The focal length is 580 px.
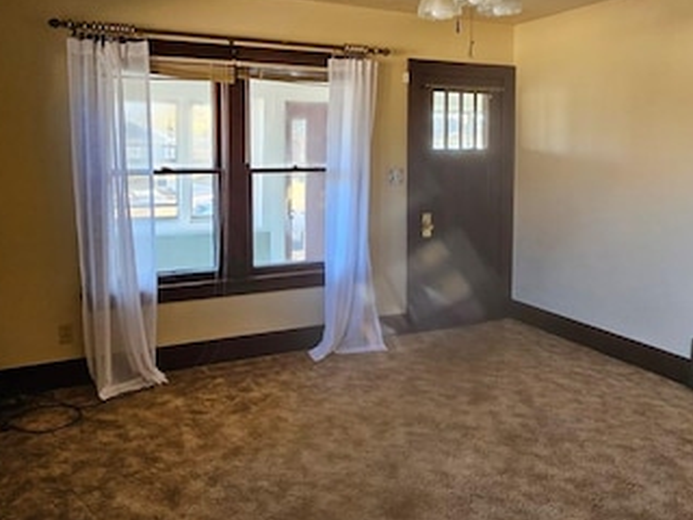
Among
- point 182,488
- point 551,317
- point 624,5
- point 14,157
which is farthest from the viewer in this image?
point 551,317

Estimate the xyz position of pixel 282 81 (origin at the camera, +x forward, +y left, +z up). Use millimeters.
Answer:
(3849, 447, 1250)

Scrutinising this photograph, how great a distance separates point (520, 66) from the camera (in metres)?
4.70

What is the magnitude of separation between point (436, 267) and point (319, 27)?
2.09m

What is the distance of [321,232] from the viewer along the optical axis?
427 centimetres

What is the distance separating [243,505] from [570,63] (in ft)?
12.2

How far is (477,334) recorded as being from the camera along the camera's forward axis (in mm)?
4705

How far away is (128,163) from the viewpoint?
3.33 metres

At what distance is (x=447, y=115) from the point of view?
457 centimetres

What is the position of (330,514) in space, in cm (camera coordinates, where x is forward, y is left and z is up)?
(246, 7, -98)

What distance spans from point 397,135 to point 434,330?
5.18 feet

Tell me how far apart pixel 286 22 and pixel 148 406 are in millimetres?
2587

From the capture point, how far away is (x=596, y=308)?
4.38 meters

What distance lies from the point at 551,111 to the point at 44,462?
160 inches

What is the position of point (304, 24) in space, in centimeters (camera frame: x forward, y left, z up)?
(386, 30, 166)

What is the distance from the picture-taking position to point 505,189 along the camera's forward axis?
489cm

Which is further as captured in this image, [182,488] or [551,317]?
[551,317]

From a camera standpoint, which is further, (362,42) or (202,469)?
(362,42)

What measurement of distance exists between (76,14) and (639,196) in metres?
3.78

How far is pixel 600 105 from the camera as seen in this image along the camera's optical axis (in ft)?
13.5

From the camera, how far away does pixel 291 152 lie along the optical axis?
4.03m

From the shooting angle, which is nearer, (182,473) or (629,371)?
(182,473)

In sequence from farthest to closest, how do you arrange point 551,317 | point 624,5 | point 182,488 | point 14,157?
point 551,317
point 624,5
point 14,157
point 182,488
